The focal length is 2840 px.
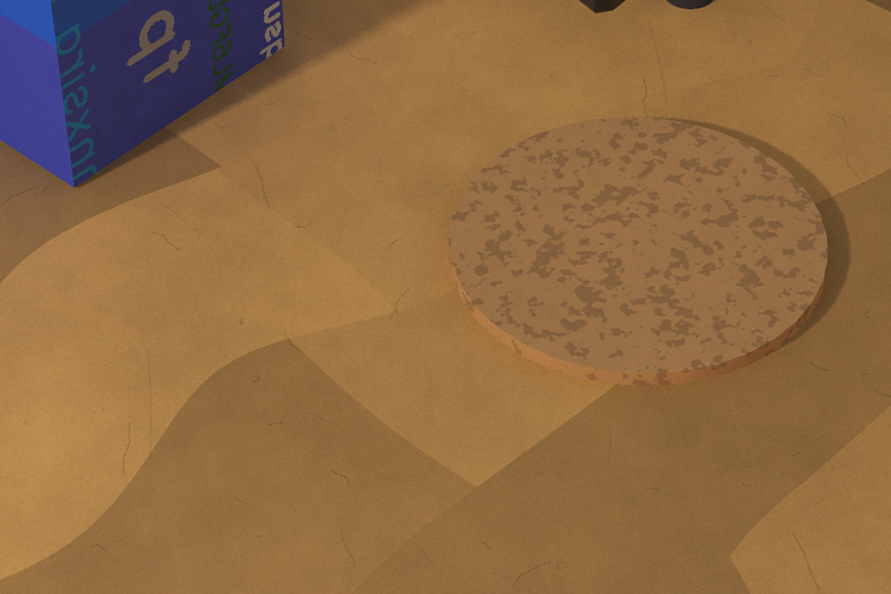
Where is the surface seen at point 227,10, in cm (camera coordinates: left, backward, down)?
(5.4, -70.6, -7.1)

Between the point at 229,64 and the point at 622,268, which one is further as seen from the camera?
the point at 229,64

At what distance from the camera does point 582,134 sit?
2.300 ft

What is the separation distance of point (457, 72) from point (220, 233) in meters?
0.08

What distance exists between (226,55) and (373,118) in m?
0.04

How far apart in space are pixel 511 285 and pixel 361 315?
3.6 centimetres

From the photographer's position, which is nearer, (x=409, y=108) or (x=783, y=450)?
(x=783, y=450)

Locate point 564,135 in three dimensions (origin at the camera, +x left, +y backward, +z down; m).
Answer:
(-0.029, -0.701, -0.040)

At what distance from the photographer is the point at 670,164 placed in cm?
69.3

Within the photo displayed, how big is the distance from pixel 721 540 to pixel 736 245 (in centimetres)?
9.0

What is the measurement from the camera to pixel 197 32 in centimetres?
70.1

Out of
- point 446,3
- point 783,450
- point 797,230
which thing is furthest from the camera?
point 446,3

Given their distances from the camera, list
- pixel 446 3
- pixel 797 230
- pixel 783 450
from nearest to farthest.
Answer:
1. pixel 783 450
2. pixel 797 230
3. pixel 446 3

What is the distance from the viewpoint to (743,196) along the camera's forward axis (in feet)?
2.25

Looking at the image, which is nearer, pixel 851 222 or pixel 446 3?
pixel 851 222

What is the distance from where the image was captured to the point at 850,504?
617 millimetres

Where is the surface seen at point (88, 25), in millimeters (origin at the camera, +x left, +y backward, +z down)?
(84, -667, -64)

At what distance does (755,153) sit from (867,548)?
12.6cm

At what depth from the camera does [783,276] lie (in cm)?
66.4

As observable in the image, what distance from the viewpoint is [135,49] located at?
0.69 metres

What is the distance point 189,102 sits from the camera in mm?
712

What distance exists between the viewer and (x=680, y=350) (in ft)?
2.12

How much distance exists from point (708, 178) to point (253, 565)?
159 millimetres
